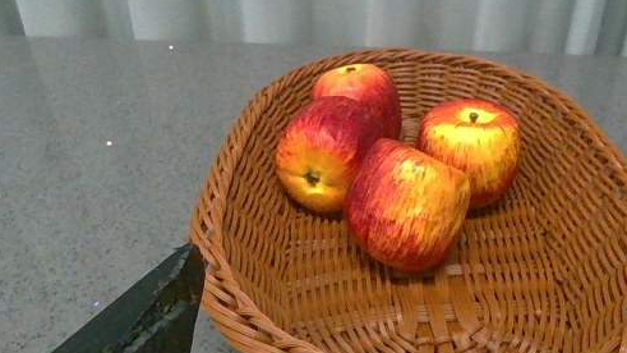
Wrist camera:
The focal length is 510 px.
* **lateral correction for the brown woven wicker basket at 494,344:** Right.
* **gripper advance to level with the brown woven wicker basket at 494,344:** 88 millimetres.
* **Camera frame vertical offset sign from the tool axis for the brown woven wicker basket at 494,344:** Down.
